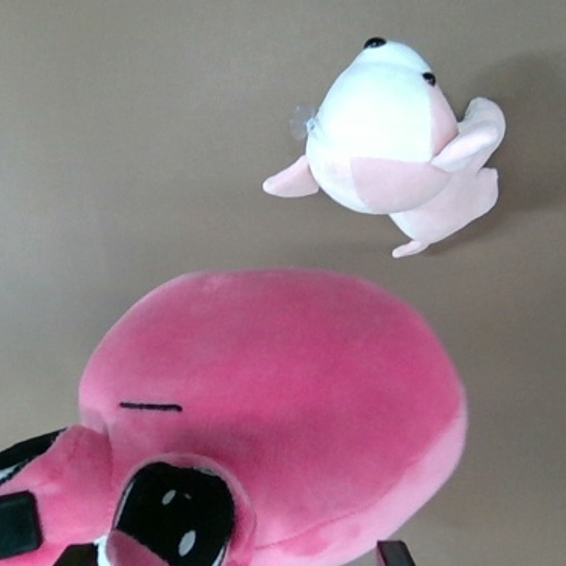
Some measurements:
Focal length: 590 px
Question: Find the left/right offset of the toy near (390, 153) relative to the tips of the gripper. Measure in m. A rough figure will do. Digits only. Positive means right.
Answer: +0.09

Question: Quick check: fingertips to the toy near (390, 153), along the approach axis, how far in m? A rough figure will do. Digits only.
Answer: 0.23

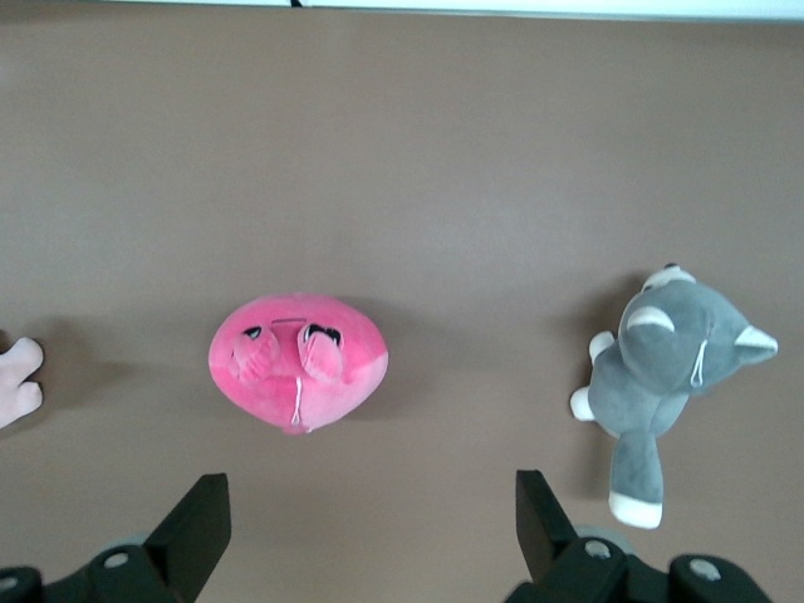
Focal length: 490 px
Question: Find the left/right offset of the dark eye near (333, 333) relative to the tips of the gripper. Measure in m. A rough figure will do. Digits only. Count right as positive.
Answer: -0.05

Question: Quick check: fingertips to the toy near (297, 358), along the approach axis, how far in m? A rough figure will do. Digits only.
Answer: 0.29

